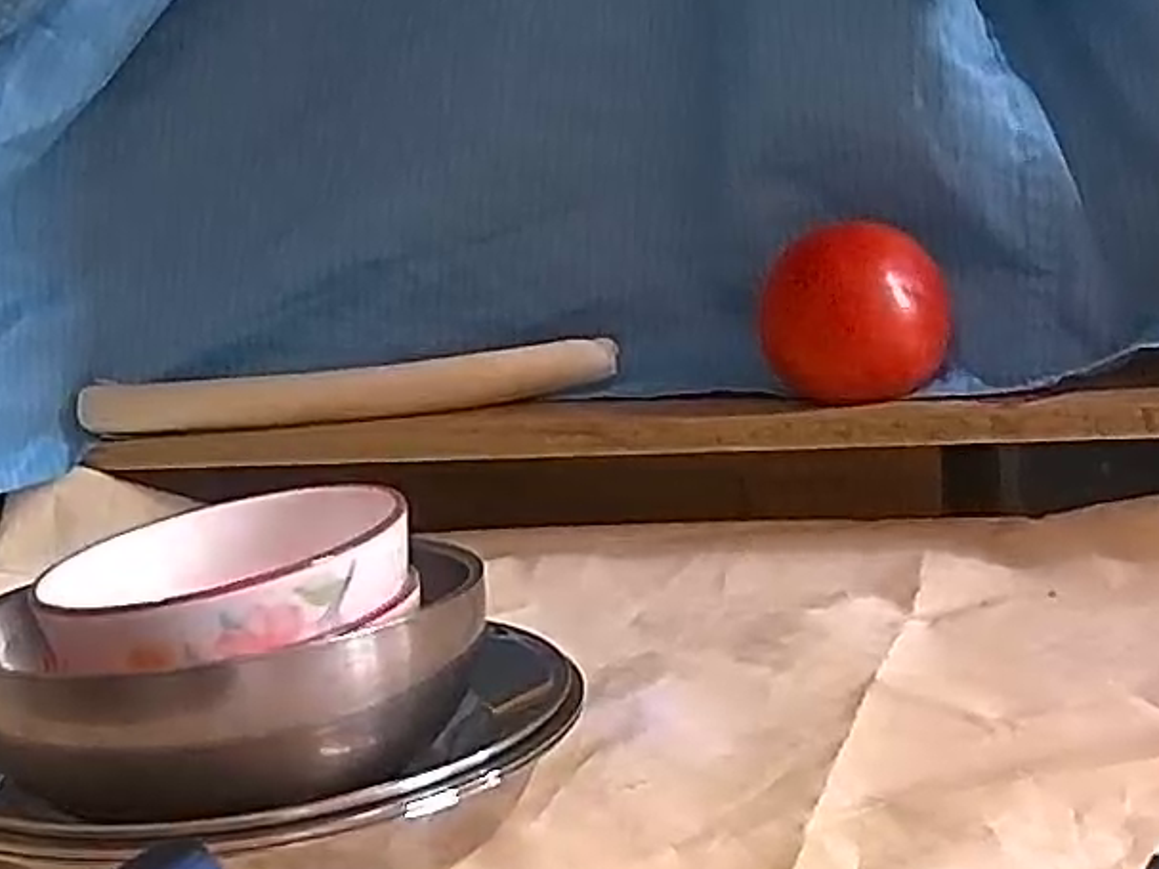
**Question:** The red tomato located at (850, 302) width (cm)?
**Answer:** 6.6 centimeters

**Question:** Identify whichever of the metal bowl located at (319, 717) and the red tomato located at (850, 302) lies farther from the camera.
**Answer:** the red tomato

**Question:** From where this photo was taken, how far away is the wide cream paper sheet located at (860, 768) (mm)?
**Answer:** 341 millimeters

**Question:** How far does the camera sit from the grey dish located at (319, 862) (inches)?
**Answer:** 10.5 inches

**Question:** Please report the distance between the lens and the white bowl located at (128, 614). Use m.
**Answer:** 0.270 meters

